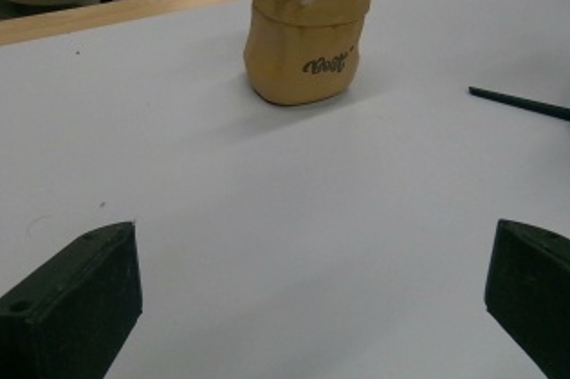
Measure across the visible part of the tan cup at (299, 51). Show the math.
True size: about 7.8 cm
Edge pixels: (246, 51), (358, 51)
Size in the image = 358 - 246 = 112 px
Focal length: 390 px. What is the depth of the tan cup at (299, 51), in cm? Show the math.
Depth = focal length * true size / size in the image = 390 * 7.8 / 112 = 27.2 cm
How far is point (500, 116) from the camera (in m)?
0.29
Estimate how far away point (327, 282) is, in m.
0.20
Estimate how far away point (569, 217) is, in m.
0.23
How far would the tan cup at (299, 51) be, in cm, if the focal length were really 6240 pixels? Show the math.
Depth = focal length * true size / size in the image = 6240 * 7.8 / 112 = 434.6 cm
